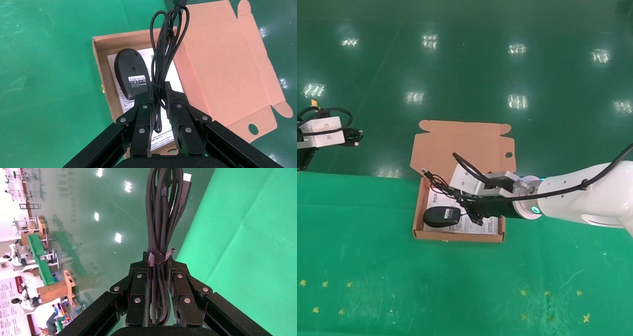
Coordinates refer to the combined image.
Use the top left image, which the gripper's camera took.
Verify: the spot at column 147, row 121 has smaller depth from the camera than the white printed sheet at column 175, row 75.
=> Yes
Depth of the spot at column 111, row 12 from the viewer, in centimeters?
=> That's 33.0 cm.
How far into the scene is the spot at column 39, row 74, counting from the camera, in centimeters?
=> Close to 25.6 cm.
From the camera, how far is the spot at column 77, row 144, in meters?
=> Its depth is about 0.253 m.
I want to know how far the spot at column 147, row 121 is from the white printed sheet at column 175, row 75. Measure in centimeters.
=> Somewhere around 26.0 cm.
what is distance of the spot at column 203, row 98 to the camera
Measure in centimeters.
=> Maybe 30.4 cm.
